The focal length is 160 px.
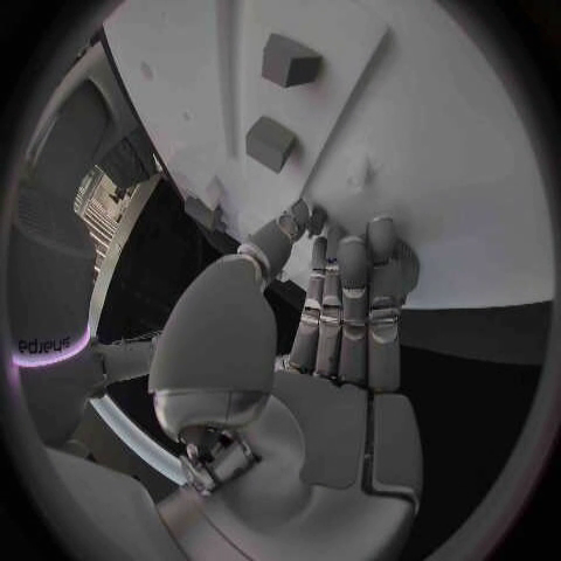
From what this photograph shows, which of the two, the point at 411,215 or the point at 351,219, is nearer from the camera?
the point at 411,215

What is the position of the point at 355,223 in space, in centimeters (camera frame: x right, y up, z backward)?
(5.4, 3.4, -10.8)

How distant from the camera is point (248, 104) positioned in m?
0.064

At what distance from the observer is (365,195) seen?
0.085 m

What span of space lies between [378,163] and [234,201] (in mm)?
166

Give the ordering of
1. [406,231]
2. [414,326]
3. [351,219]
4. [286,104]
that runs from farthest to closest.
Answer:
[414,326]
[351,219]
[406,231]
[286,104]

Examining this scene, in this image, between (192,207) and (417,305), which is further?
(192,207)

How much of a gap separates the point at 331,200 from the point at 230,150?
85mm

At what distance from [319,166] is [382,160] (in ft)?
0.127

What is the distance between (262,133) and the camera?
0.211ft

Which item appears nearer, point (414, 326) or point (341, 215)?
point (341, 215)

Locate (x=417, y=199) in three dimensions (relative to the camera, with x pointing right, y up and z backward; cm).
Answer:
(7.2, 3.5, -6.2)

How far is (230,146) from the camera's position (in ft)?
0.340

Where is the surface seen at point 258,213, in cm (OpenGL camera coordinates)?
(-2.7, 5.9, -16.5)

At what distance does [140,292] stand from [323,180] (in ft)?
3.830

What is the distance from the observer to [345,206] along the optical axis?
10.2 cm

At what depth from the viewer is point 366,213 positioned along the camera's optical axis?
0.095 metres

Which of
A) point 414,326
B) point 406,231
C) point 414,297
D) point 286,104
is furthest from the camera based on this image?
point 414,326

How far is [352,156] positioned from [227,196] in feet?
0.527

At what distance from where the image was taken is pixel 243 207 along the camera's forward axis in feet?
0.590

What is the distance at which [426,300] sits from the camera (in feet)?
0.394

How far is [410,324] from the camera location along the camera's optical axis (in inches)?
8.17

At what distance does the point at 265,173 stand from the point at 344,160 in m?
0.058
